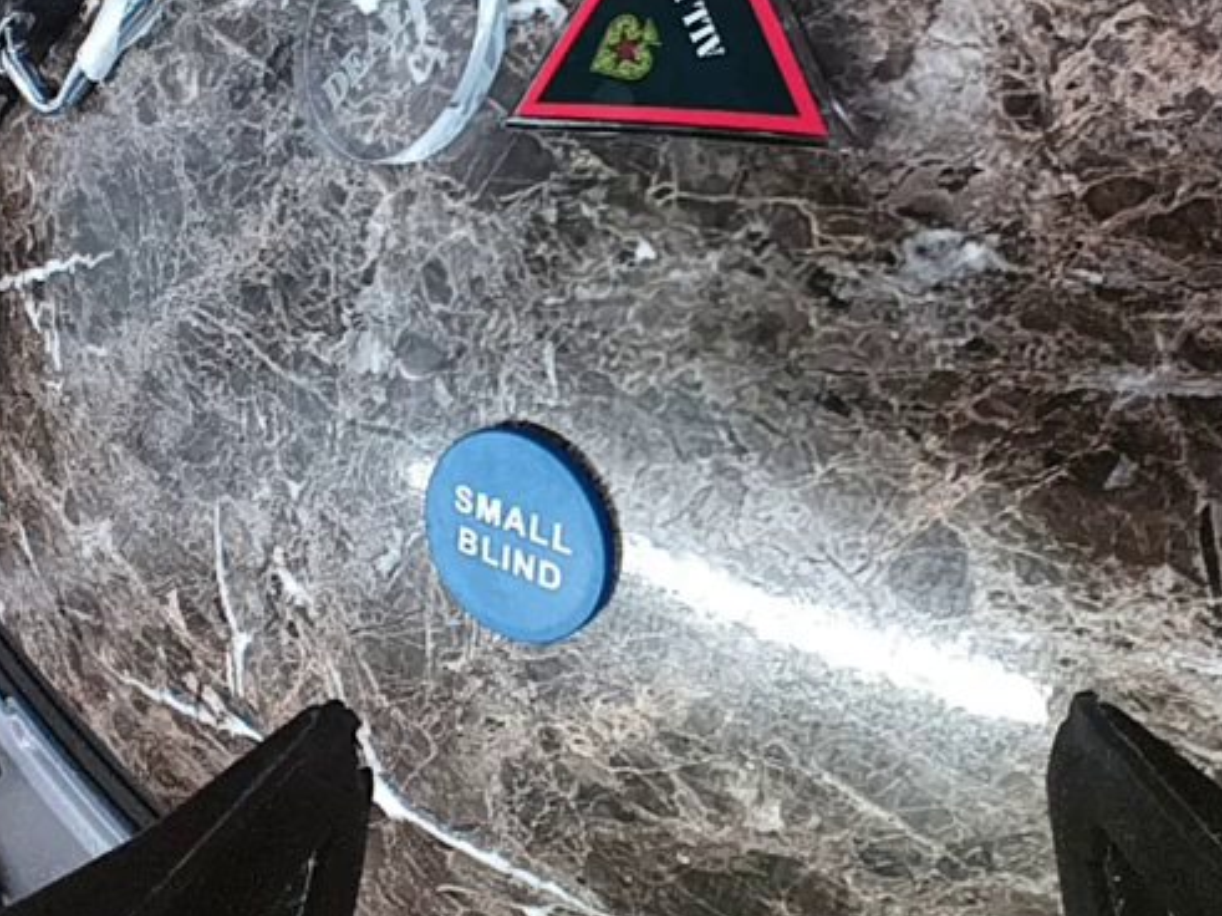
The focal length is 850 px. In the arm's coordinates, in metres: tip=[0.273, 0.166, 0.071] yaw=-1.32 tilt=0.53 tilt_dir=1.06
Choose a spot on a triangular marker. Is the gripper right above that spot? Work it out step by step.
Triangular marker: at (683, 43)
Where the gripper would land: (842, 589)
Offset right in the image ≈ -0.026 m
Offset up in the image ≈ 0.097 m
Image right, in the arm's axes = (cos(yaw), sin(yaw)) = (cos(-1.32), sin(-1.32)) = (0.248, -0.969)
Image up, in the arm's axes = (-sin(yaw), cos(yaw)) = (0.969, 0.248)
Move = offset right * image right + offset up * image up = -0.026 * (0.248, -0.969) + 0.097 * (0.969, 0.248) = (0.088, 0.049) m
Goal = tip + move = (0.273, 0.166) + (0.088, 0.049) = (0.361, 0.215) m
Length of the move = sqrt(0.088^2 + 0.049^2) = 0.101 m
Lined up (within 0.02 m)? 0.101 >= 0.02, so no
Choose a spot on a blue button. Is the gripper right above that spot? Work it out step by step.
Blue button: at (516, 511)
Where the gripper would land: (842, 589)
Offset right in the image ≈ -0.069 m
Offset up in the image ≈ 0.007 m
Image right, in the arm's axes = (cos(yaw), sin(yaw)) = (cos(-1.32), sin(-1.32)) = (0.248, -0.969)
Image up, in the arm's axes = (-sin(yaw), cos(yaw)) = (0.969, 0.248)
Move = offset right * image right + offset up * image up = -0.069 * (0.248, -0.969) + 0.007 * (0.969, 0.248) = (-0.010, 0.069) m
Goal = tip + move = (0.273, 0.166) + (-0.010, 0.069) = (0.263, 0.235) m
Length of the move = sqrt((-0.010)^2 + 0.069^2) = 0.070 m
Lined up (within 0.02 m)? 0.070 >= 0.02, so no
